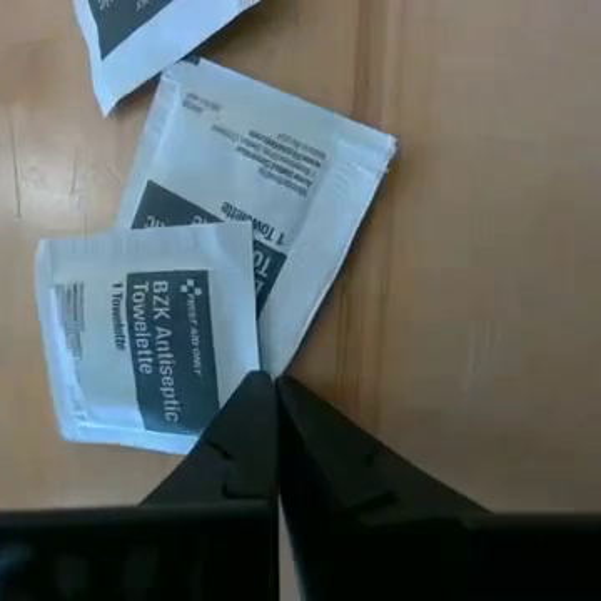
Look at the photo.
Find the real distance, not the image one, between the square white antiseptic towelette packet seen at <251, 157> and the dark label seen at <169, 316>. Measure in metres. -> Close to 0.037 metres.
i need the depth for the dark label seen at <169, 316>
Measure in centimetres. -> Estimated at 11.7 centimetres.
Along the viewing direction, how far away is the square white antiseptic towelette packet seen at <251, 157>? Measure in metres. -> Its depth is about 0.109 metres.
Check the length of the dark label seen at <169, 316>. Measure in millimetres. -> About 36 millimetres.
